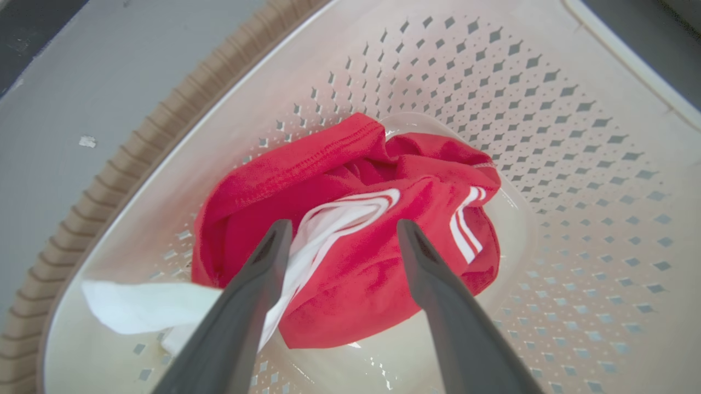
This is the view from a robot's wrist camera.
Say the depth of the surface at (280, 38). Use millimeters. about 107 mm
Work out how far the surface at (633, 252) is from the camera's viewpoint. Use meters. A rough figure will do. about 0.13 m
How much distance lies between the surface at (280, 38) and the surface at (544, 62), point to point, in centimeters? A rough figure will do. about 12 cm
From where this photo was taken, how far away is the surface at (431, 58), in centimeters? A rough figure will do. about 16 cm
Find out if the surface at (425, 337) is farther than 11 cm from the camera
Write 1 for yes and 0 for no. 1
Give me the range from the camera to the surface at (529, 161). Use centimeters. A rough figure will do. about 17 cm
